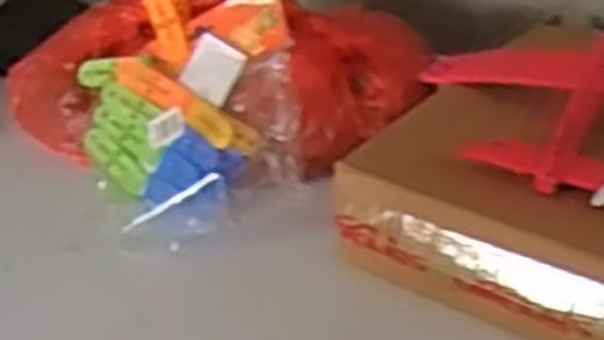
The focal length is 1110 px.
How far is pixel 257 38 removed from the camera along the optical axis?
74.0 centimetres

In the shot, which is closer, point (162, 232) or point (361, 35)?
point (162, 232)

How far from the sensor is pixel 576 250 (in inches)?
24.21

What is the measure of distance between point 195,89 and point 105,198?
97 millimetres

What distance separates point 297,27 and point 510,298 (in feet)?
0.855

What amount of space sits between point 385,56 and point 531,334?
0.257m

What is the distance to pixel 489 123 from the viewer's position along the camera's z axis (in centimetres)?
68.7

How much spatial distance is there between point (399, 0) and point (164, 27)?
0.323 meters

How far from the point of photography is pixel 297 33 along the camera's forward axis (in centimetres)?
77.5

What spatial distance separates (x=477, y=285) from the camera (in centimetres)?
62.3

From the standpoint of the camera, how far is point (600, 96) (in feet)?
2.299

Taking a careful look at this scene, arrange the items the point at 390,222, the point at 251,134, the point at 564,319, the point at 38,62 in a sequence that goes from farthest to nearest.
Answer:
1. the point at 38,62
2. the point at 251,134
3. the point at 390,222
4. the point at 564,319

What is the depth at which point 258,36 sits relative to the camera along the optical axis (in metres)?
0.740

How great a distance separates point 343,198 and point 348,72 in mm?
141

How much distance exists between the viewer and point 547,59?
0.748 metres

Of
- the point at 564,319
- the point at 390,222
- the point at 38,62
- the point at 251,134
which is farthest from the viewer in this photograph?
the point at 38,62

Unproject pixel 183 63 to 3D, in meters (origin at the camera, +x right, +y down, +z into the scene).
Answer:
(-0.081, -0.073, 0.760)

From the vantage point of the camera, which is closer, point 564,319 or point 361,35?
point 564,319

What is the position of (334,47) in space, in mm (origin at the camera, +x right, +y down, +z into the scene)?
(23, -86, 780)

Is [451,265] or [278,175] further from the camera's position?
[278,175]

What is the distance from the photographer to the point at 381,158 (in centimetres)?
67.5

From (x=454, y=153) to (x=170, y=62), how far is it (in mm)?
218

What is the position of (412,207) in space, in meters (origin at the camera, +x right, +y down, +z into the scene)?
(0.065, 0.022, 0.657)
